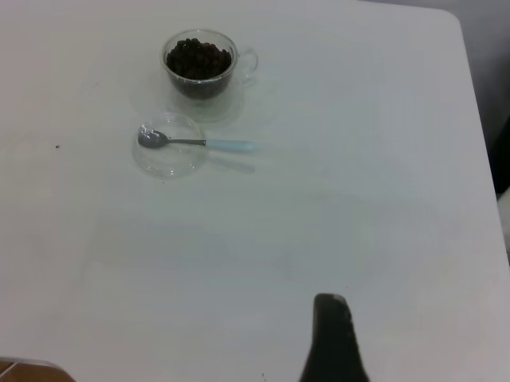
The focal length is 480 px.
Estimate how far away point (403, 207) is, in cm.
54.0
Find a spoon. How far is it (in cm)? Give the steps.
Location: (149, 138)
Opposite edges: (138, 137), (251, 151)
Size in the image = sqrt((251 - 138)^2 + (151 - 137)^2) = 114 px
True size ≈ 13.4 cm
Distance = focal length * true size / size in the image = 480 * 13.4 / 114 = 56.4 cm
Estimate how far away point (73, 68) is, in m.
0.625
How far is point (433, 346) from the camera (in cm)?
46.0
